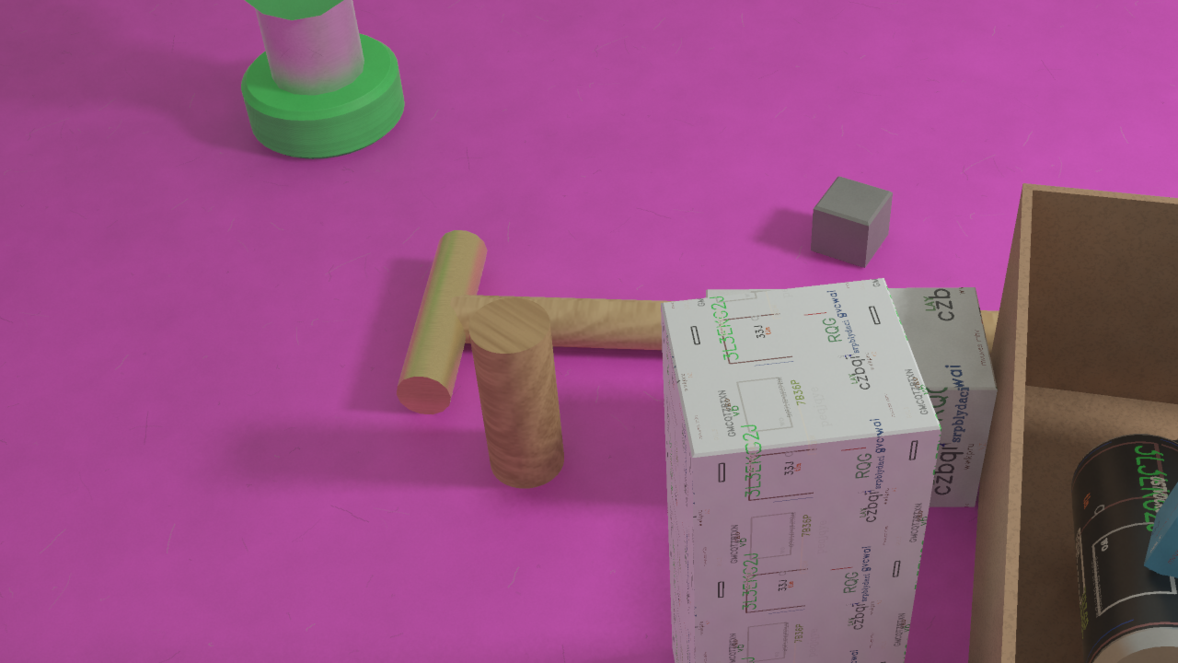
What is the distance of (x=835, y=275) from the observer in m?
0.761

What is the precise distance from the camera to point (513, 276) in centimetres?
77.6

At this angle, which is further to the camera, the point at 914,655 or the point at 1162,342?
the point at 1162,342

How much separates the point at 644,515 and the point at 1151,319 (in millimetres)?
245

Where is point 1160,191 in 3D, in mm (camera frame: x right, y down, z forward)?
(318, -78, 796)

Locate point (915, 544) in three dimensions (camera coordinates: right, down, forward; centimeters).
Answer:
(10.3, 6.7, 45.4)

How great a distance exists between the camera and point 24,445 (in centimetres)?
70.6

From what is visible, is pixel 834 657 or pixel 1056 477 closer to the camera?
pixel 834 657

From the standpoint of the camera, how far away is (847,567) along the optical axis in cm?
45.8

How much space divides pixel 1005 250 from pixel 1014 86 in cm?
15.7

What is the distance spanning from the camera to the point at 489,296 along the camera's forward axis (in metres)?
0.729

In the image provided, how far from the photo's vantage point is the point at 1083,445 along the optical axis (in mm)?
661

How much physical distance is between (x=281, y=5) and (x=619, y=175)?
213 mm

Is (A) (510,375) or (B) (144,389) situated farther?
(B) (144,389)

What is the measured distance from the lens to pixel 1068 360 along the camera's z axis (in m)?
0.674

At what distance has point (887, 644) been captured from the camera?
0.490 metres

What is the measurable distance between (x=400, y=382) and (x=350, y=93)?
237 mm
